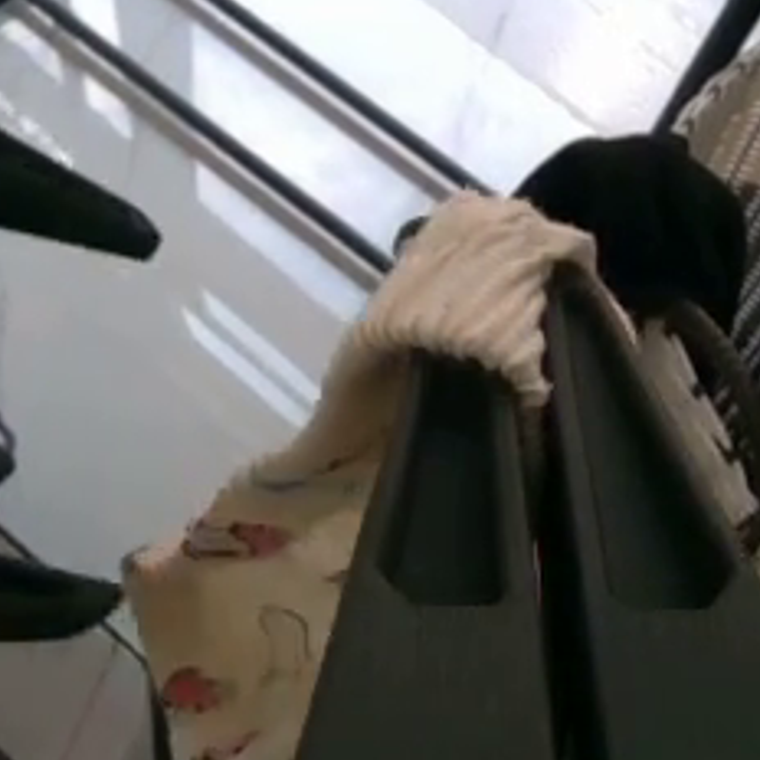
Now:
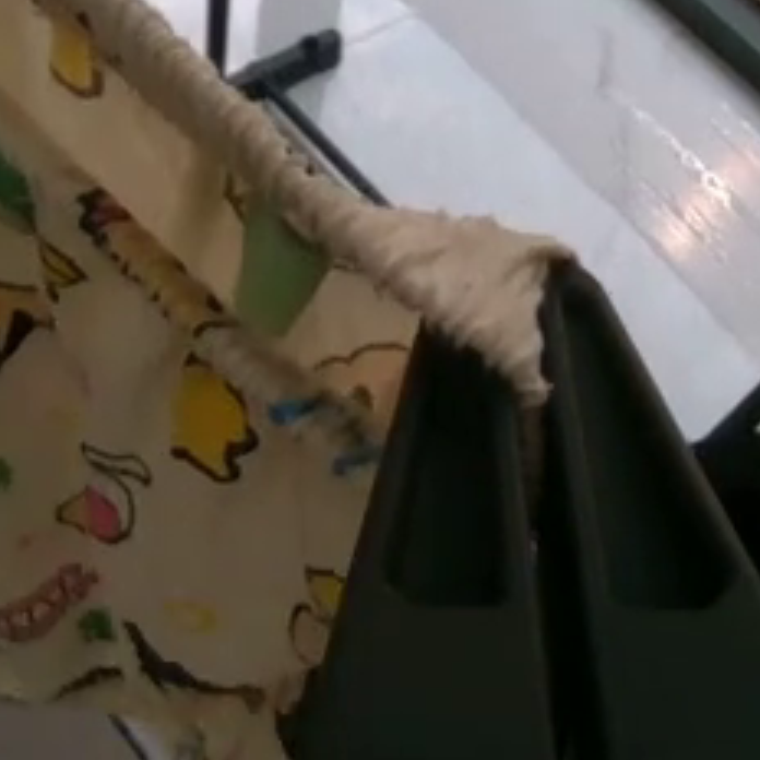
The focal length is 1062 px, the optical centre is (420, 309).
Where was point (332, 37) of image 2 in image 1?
out of view
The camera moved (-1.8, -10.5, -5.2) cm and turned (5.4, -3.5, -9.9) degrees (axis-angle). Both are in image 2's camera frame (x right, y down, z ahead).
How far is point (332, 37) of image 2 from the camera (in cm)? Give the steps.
Same point in image 1: out of view, so can't triangulate
Depth by eye ≈ 133.9 cm
